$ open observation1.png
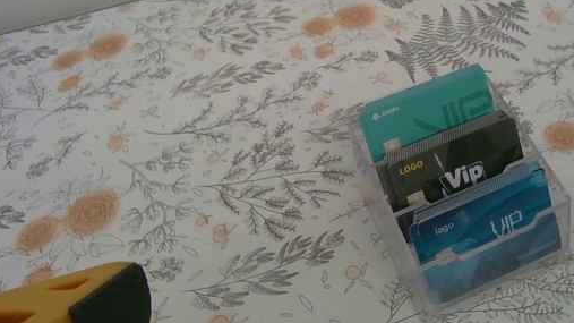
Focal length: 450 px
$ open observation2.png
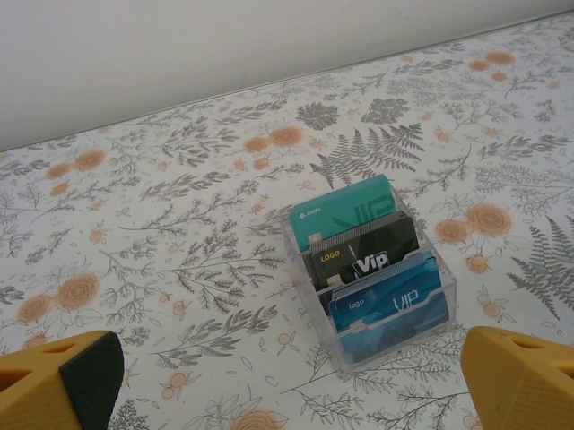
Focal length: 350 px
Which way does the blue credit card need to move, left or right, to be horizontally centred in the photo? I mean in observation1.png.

Left.

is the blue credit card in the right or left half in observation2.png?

Right.

